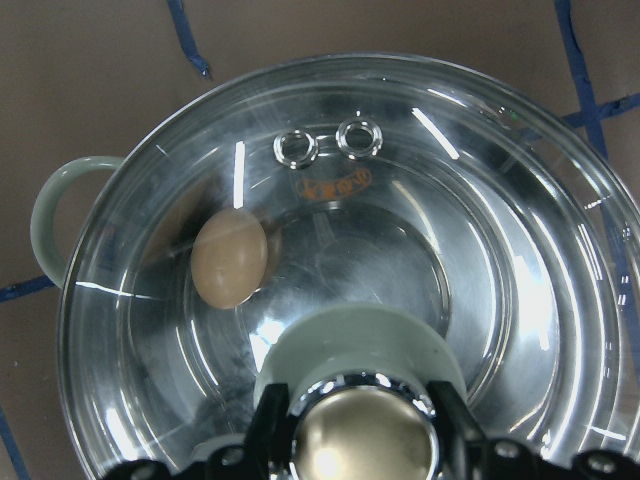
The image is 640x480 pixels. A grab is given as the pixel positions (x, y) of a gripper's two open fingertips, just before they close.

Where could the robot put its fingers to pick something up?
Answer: [[70, 288], [109, 126]]

